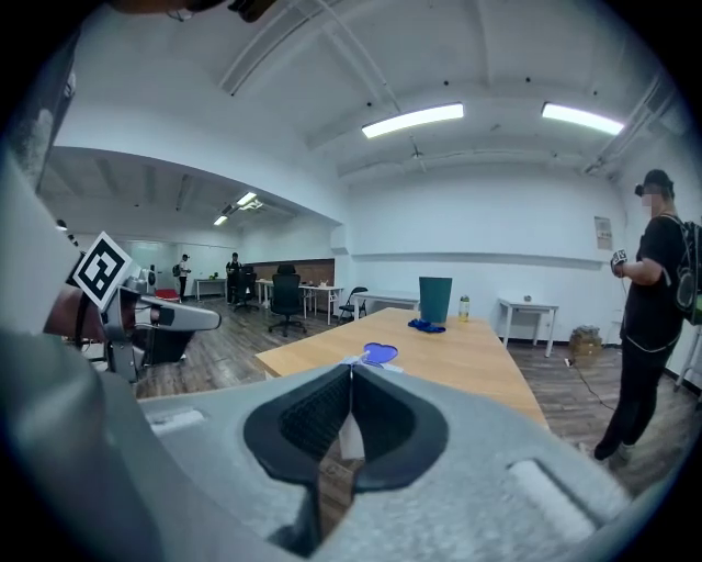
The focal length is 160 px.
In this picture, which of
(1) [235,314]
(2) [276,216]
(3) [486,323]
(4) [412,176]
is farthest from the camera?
(2) [276,216]

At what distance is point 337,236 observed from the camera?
11.187 ft

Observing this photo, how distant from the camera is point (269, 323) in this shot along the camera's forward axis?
304.9 cm

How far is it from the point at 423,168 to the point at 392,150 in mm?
646

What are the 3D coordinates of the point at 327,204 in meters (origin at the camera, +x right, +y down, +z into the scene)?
(-0.501, -1.435, 2.847)

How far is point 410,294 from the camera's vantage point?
259.8cm

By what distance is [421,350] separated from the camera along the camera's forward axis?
1.908ft

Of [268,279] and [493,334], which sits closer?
[493,334]

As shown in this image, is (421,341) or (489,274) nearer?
(421,341)

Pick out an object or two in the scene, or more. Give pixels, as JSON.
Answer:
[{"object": "wet wipe", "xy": [352, 441]}]

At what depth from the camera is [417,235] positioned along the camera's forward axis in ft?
9.213

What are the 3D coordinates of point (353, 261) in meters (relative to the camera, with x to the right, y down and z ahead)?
(-0.021, -0.460, 3.595)

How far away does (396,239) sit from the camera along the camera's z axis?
300.7 cm

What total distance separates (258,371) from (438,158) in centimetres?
384.7

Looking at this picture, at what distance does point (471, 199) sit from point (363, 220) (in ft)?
6.747

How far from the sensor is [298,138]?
6.890ft

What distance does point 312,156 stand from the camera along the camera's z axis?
7.861ft

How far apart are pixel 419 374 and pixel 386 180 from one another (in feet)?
11.499
